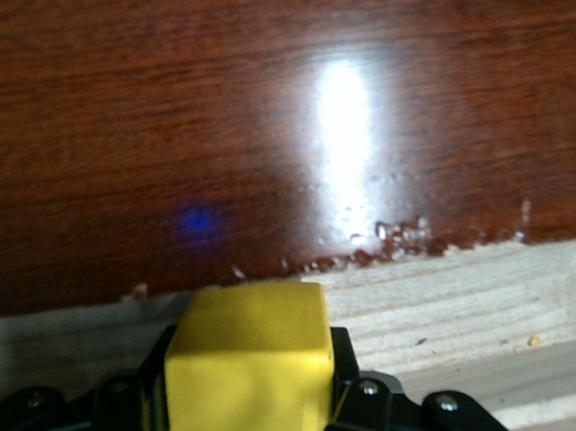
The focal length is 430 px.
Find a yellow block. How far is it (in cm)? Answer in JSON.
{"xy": [248, 364], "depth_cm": 12.7}
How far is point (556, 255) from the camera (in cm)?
19.2
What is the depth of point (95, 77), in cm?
8.5
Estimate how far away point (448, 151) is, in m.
0.096
